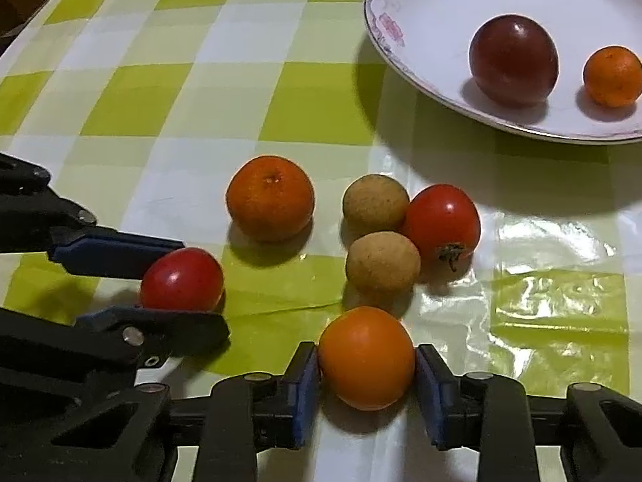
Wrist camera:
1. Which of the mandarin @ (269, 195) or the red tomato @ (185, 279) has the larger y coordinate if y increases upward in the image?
the mandarin
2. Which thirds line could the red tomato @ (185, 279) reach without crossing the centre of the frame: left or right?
left
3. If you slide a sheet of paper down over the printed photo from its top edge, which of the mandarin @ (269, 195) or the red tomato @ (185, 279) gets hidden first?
the mandarin
